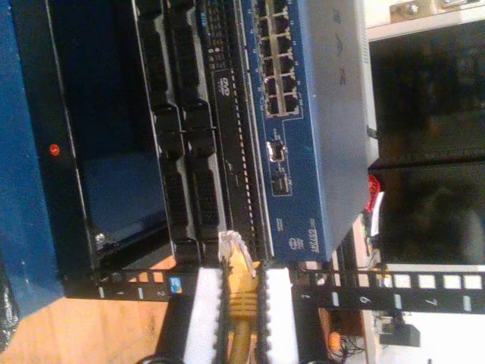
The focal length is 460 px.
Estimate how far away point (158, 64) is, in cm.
36.4
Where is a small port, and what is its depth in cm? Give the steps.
Position in the image: (275, 147)
Endpoints: (275, 141), (275, 161)
Size in pixels = 161 - 141 = 20 px
Real size ≈ 1.6 cm
Depth = focal length × real size / size in pixels = 460 × 1.6 / 20 = 36.8 cm
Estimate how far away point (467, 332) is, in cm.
239.9
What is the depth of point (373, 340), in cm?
243.2
